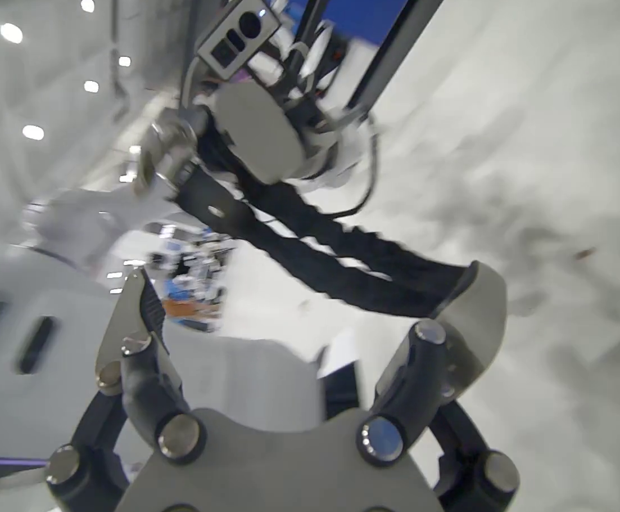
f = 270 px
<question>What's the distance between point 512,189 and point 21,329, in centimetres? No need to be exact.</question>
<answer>55 centimetres</answer>
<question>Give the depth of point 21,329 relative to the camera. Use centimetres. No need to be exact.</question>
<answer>27 centimetres</answer>
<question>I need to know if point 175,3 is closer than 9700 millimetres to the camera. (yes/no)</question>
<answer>Yes</answer>
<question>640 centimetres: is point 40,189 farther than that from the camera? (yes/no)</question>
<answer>No</answer>
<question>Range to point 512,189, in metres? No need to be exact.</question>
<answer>0.26 metres</answer>
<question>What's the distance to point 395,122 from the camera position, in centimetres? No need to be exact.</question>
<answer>47 centimetres</answer>
